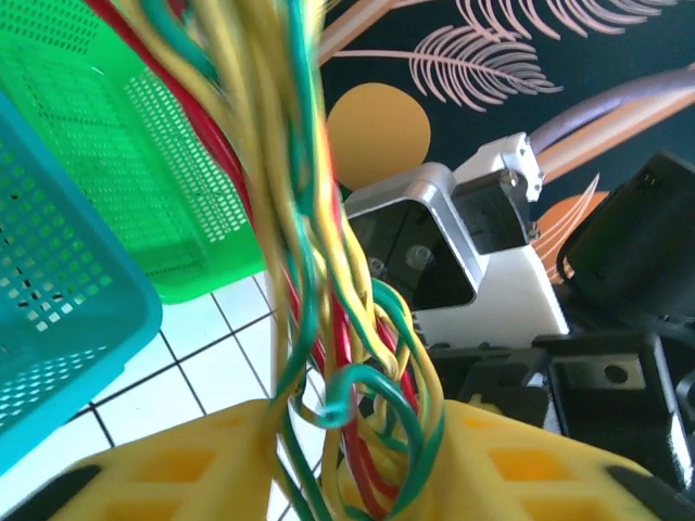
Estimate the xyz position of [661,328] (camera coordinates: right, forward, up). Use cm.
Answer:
(12.7, 17.0, -2.6)

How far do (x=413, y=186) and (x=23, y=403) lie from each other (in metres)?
0.25

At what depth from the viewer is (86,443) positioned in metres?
0.34

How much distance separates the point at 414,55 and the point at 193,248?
43.8 centimetres

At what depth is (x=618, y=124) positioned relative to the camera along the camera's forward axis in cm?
57.7

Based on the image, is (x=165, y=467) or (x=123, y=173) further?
(x=123, y=173)

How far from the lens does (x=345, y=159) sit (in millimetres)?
721

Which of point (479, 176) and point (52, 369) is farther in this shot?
point (52, 369)

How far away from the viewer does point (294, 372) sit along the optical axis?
8.3 centimetres

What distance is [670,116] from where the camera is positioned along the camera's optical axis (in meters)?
0.56

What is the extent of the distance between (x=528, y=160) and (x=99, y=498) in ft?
0.46

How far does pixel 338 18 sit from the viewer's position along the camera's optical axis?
688mm

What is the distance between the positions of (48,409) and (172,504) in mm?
222

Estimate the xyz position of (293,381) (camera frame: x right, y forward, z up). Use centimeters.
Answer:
(-1.0, 8.4, -2.3)

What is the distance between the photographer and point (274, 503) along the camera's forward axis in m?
0.46

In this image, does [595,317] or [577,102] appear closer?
[595,317]

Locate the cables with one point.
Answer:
(310, 217)

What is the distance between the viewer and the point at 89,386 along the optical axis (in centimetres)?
25.1
